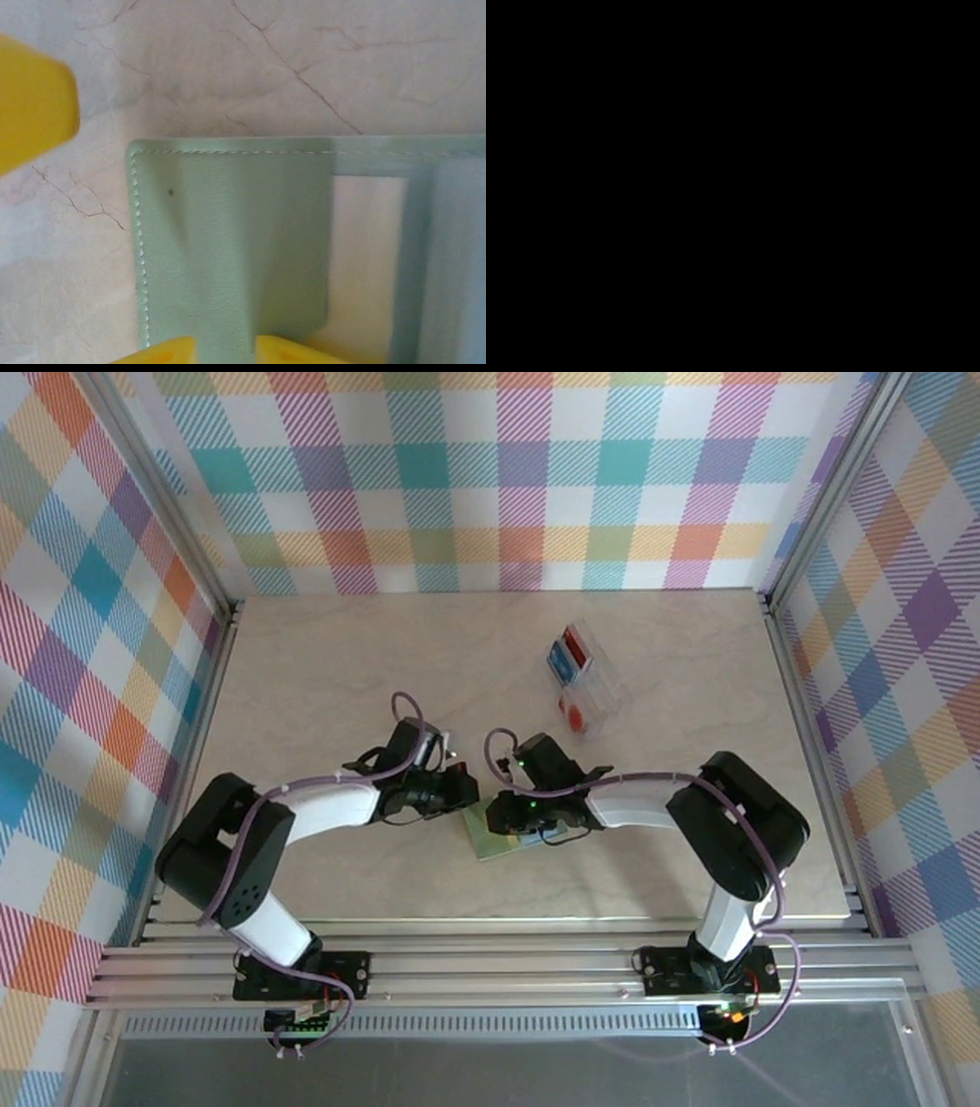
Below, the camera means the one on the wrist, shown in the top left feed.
How far would my fingertips travel in a straight line to get to the card holder located at <233, 230> in cm? Answer in JSON.
=> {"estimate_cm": 3.1}
